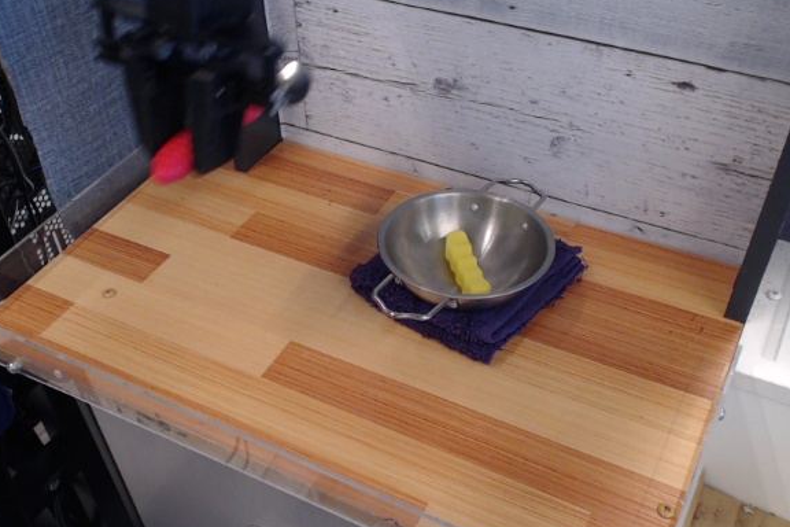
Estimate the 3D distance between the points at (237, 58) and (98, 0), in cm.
7.4
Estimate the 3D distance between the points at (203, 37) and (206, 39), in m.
0.001
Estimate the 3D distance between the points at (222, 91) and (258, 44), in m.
0.028
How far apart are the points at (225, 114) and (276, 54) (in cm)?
4.1
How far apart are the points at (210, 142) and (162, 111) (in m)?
0.038
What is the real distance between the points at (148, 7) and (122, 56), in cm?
2.9
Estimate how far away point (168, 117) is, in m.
0.406
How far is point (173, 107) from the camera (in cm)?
40.7
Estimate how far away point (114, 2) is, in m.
0.385
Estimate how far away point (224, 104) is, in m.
0.375
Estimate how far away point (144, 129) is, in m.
0.397
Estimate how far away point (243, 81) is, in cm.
36.9
